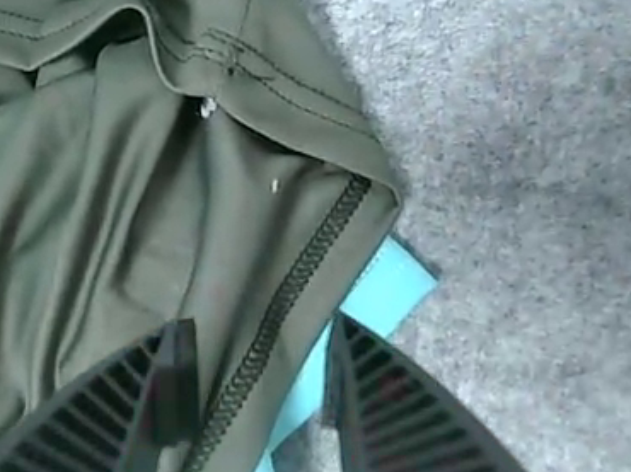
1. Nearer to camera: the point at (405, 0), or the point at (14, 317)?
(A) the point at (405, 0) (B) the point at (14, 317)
B
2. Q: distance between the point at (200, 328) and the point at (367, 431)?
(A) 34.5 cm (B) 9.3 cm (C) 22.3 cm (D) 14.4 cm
B
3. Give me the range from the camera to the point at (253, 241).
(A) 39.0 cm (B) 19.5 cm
B
